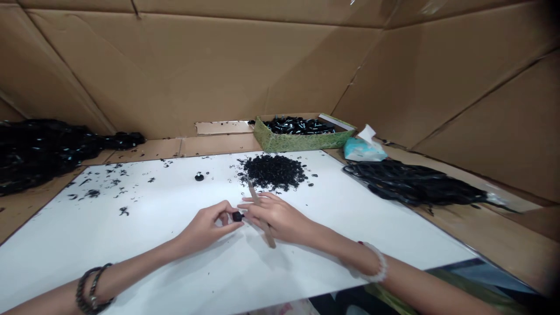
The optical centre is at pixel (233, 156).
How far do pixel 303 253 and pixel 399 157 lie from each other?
52.1 centimetres

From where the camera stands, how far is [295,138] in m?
0.444

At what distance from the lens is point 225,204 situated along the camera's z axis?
0.838ft

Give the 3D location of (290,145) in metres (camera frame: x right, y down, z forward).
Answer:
(0.199, -0.052, 0.480)

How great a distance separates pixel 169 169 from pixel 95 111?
0.350 metres

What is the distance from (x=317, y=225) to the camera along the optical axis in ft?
0.734

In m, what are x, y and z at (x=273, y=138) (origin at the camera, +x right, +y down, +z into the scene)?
(0.128, -0.078, 0.447)

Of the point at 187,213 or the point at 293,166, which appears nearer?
the point at 187,213

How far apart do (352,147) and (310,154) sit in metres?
0.124

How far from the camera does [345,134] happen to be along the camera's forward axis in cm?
46.9

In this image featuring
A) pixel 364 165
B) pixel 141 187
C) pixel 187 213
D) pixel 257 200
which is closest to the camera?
pixel 257 200

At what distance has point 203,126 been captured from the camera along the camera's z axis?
27.12 inches

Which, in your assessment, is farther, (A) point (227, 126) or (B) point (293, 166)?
(A) point (227, 126)

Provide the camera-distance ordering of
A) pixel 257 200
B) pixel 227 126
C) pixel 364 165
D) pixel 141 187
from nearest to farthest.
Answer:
pixel 257 200, pixel 141 187, pixel 364 165, pixel 227 126

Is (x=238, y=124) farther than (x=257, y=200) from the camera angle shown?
Yes

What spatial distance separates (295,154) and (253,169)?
0.209 metres

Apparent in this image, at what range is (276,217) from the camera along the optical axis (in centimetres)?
21.3

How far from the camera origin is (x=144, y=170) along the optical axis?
1.405 feet

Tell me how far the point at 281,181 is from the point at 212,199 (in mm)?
194

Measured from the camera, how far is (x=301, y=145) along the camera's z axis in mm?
486

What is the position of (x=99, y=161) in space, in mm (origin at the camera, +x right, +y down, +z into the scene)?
(-436, 22, 451)

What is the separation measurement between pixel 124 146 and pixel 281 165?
1.823ft

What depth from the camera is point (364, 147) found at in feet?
1.440
